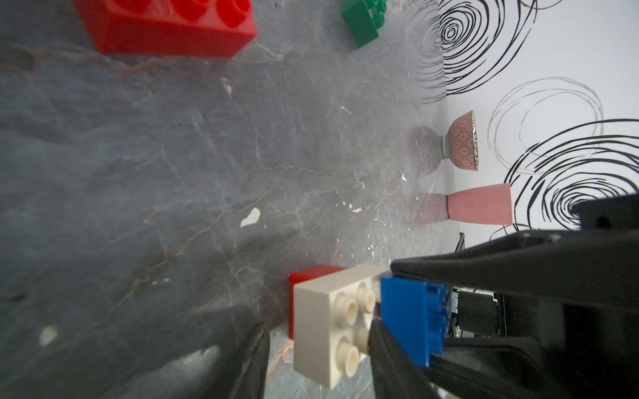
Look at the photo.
Give the two-axis move, ignoring depth, that centers the gripper on the white brick at x=321, y=321. Tell me briefly.
Answer: Approximately 2 mm to the right and 15 mm up.
how far away is the white brick at x=321, y=321 from the camera in this shot
Answer in a sentence.
Answer: It's 81 mm away.
